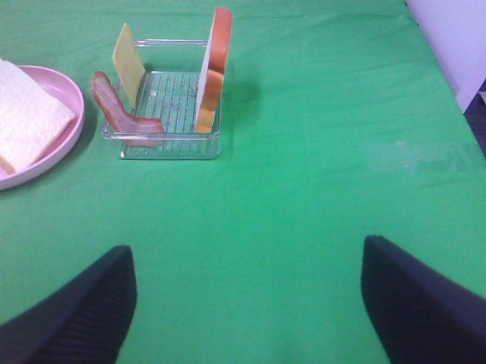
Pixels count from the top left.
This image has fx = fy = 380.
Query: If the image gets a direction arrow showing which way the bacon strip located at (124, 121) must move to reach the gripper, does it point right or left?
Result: right
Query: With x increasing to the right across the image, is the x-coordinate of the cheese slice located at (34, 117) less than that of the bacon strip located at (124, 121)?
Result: yes
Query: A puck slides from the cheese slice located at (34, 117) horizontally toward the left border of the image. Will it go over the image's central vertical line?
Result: no
